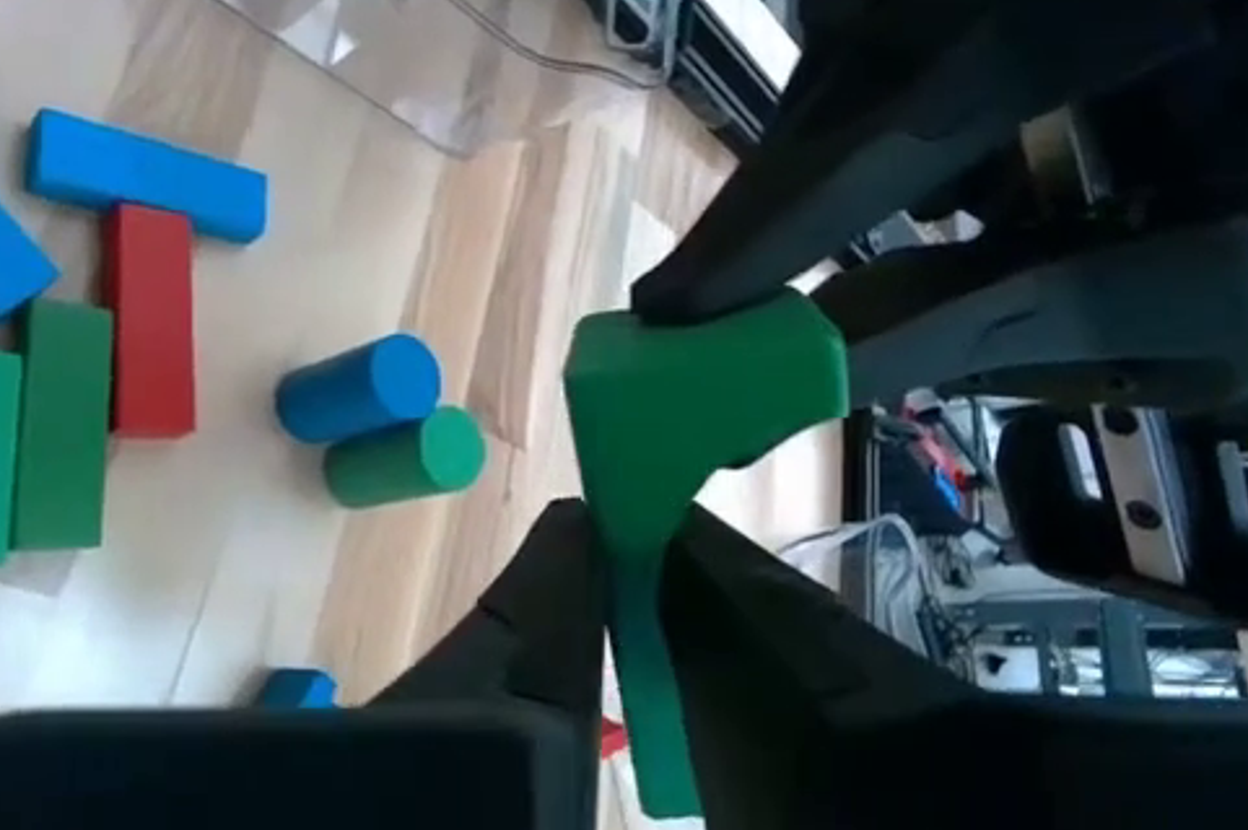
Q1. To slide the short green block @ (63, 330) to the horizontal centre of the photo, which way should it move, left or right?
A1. right

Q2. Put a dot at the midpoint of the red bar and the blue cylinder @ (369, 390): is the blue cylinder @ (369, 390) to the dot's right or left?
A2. right

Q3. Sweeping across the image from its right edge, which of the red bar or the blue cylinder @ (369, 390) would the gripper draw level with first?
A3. the blue cylinder

